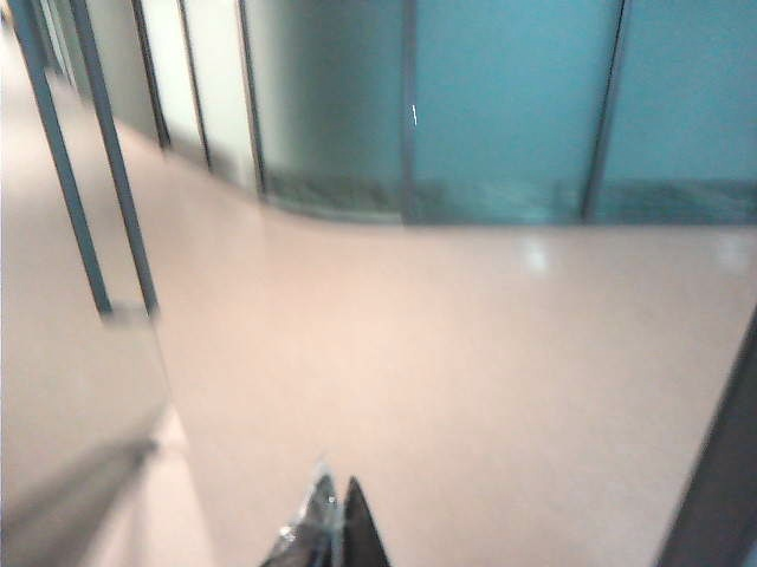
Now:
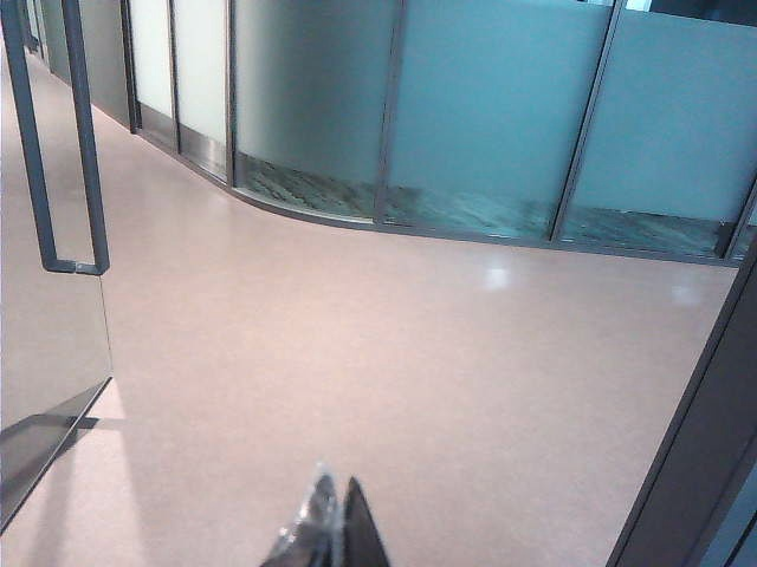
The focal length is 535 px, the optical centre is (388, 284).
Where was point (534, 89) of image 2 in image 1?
[553, 67]
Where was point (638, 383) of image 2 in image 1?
[681, 363]
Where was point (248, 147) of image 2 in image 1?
[274, 155]
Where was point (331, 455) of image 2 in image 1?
[376, 461]
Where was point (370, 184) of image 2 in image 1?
[396, 180]
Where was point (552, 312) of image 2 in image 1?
[589, 295]
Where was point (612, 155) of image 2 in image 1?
[640, 125]
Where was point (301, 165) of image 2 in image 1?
[326, 169]
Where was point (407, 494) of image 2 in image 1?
[454, 496]
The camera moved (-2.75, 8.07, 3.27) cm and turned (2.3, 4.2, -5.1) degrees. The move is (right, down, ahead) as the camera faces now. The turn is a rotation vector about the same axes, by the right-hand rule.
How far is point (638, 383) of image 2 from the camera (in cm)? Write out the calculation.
In image 1: (681, 363)
Lens distortion: small
Corrected for the turn = (681, 363) rotated by (-2.3, -4.2, 5.1) degrees = (625, 405)
Parallax in y = 405 - 383 = 22 px
Pixels from centre = 405 - 284 = 121 px
Depth = (focal length · move down - pixels from centre · move ahead) / parallax = (535 · 8.07 - 121 · 3.27) / 22 = (4317.45 - 395.67) / 22 = 3921.78 / 22 = 178.3 cm
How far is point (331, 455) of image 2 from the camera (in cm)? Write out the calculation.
In image 1: (376, 461)
Lens distortion: small
Corrected for the turn = (376, 461) rotated by (-2.3, -4.2, 5.1) degrees = (319, 483)
Parallax in y = 483 - 455 = 28 px
Pixels from centre = 483 - 284 = 199 px
Depth = (focal length · move down - pixels from centre · move ahead) / parallax = (535 · 8.07 - 199 · 3.27) / 28 = (4317.45 - 650.73) / 28 = 3666.72 / 28 = 131.0 cm
